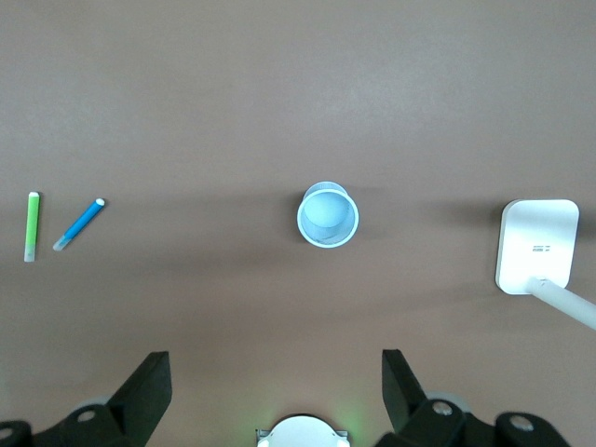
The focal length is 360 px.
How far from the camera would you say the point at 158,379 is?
0.451 feet

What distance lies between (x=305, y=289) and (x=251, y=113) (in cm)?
32.3

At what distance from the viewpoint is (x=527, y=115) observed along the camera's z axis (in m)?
0.578

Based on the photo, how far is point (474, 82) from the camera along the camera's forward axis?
57.0 centimetres

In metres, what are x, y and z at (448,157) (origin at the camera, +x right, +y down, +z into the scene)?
(0.247, -0.112, 0.599)

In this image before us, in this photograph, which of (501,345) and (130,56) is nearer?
(130,56)

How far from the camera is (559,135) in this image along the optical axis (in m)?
0.583

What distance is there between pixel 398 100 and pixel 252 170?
265 millimetres

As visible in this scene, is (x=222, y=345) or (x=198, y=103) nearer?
(x=198, y=103)

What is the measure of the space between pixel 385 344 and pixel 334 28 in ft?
1.831

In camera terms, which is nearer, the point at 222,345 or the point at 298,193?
the point at 298,193

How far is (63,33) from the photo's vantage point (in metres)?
0.576

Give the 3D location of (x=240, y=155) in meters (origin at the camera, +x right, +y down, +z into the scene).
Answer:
(-0.101, -0.118, 0.611)

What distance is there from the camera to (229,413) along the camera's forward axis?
733mm

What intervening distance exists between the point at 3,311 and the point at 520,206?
0.972 m

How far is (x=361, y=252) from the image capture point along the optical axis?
643mm

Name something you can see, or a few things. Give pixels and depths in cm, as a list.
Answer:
- blue cup [328,215]: 62.0 cm

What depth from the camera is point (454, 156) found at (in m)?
0.598
